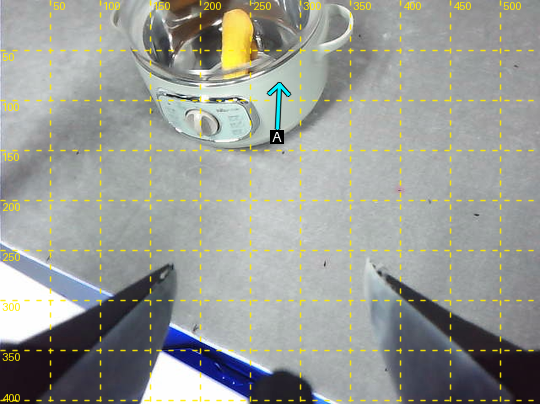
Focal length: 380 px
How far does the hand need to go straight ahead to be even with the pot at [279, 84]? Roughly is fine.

About 33 centimeters

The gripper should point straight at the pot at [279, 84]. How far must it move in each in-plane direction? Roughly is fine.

0 centimeters to the right / 4 centimeters up

